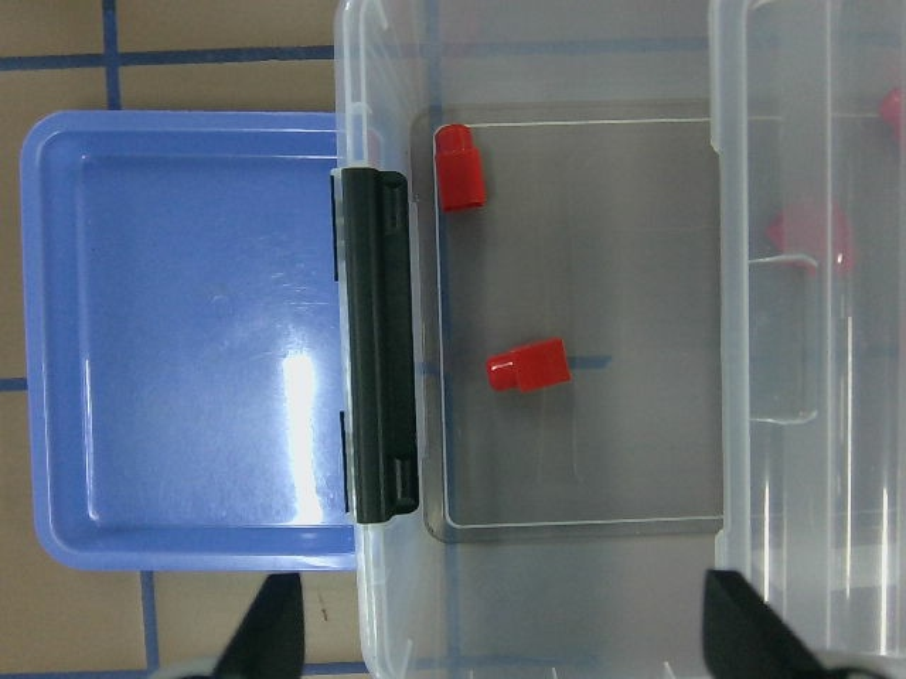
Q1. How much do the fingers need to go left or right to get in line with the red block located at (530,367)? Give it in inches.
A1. Right 1.6 inches

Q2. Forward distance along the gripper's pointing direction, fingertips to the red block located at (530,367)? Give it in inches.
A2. 12.2 inches

